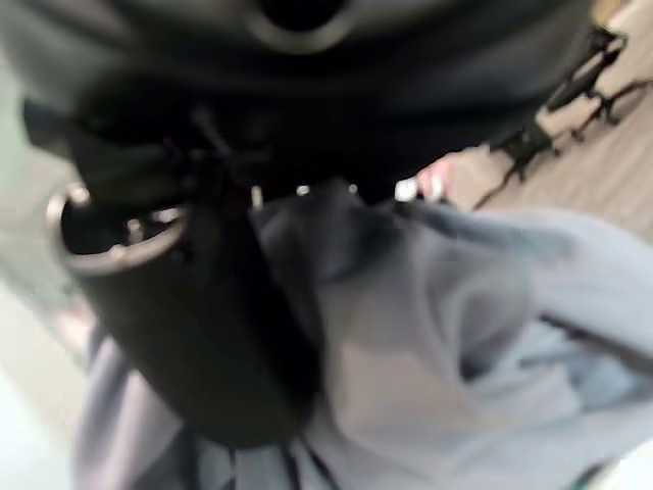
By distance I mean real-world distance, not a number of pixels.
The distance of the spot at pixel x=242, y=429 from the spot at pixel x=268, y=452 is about 22 millimeters.
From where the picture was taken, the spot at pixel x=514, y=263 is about 76 millimeters away.
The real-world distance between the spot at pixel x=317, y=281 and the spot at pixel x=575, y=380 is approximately 72 millimeters.
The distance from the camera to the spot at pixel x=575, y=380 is 79 millimeters.
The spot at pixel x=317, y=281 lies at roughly 74 millimeters from the camera.
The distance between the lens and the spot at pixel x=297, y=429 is 71 millimeters.
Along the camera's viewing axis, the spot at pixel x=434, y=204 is 92 millimeters out.
